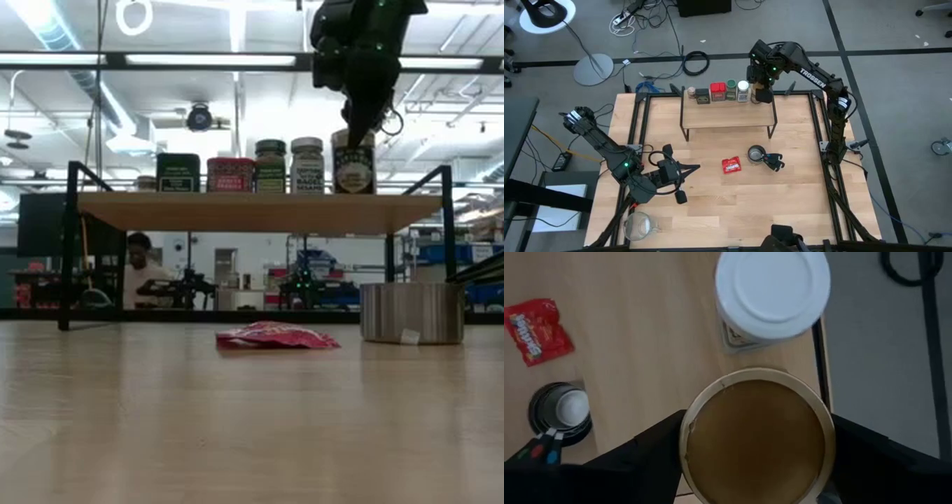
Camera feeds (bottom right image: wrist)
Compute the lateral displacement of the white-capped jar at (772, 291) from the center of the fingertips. Right: 0.005 m
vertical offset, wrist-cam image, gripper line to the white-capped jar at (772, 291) Up: 0.057 m
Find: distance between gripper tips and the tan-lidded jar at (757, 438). 0.026 m
